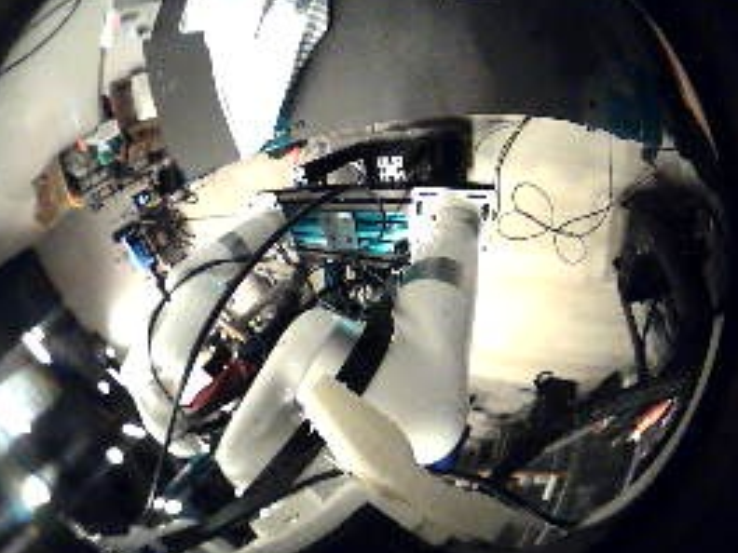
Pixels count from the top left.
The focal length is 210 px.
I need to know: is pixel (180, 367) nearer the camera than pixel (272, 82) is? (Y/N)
N
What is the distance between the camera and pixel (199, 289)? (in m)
Roughly 0.313 metres
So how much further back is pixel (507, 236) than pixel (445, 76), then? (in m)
Roughly 0.835 metres
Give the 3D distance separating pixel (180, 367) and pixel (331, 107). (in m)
Roughly 0.469 metres
